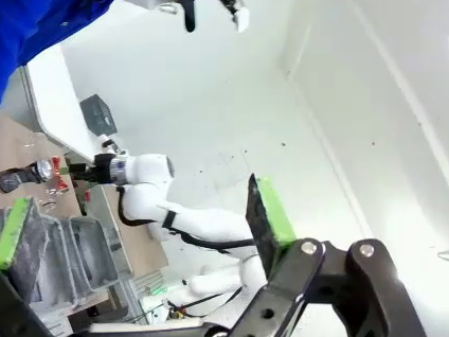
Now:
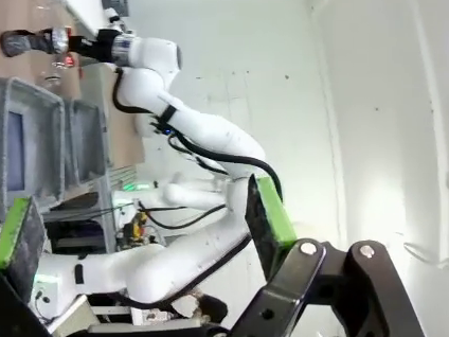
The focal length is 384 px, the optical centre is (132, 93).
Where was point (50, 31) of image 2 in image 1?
[35, 164]
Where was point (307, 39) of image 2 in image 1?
[292, 103]
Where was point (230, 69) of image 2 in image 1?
[228, 154]
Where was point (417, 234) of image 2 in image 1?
[446, 241]
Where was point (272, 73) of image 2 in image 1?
[268, 146]
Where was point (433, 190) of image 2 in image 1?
[447, 194]
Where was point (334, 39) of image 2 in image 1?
[315, 94]
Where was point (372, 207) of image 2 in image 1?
[400, 234]
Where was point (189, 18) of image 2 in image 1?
[176, 119]
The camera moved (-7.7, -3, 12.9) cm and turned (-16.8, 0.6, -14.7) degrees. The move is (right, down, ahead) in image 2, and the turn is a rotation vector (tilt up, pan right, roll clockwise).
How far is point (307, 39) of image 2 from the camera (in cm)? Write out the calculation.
Same point in image 1: (292, 103)
Lens distortion: too large to triangulate
Estimated depth ≈ 341.5 cm
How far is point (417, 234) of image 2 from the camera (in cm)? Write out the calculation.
Same point in image 1: (446, 241)
Lens distortion: too large to triangulate
Estimated depth ≈ 187.4 cm
